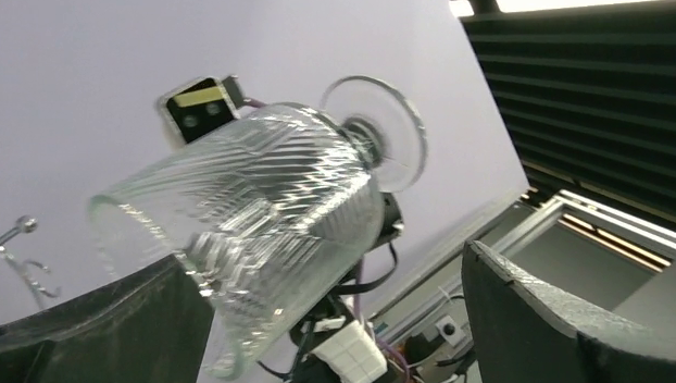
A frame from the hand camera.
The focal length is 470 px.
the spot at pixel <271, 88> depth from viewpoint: 80 centimeters.
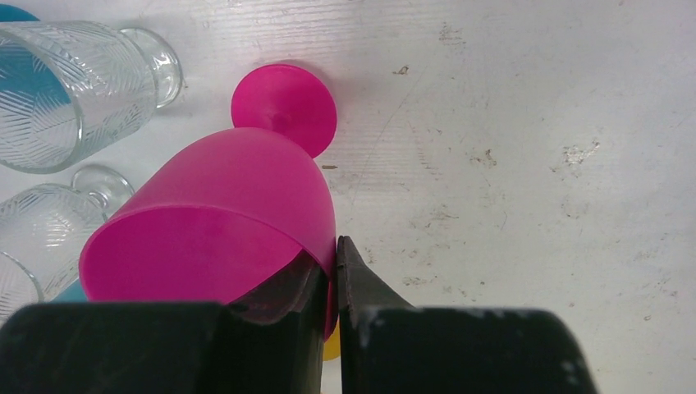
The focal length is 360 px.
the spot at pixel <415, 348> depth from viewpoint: 3 centimeters.
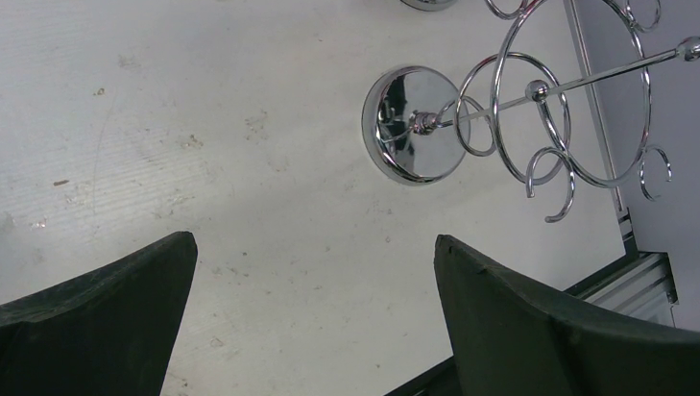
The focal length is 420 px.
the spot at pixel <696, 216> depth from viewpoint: 66 centimeters.
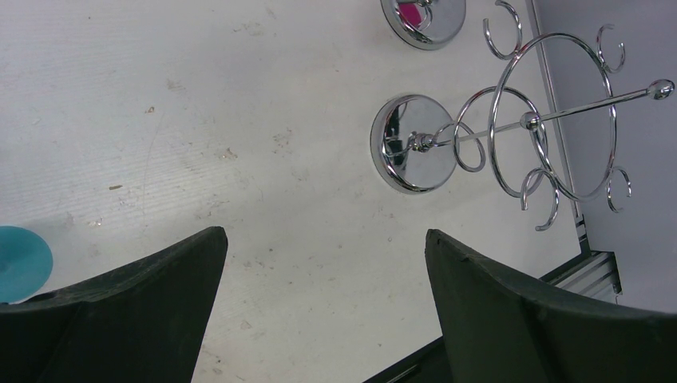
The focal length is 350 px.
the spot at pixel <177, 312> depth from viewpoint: 10 centimeters.
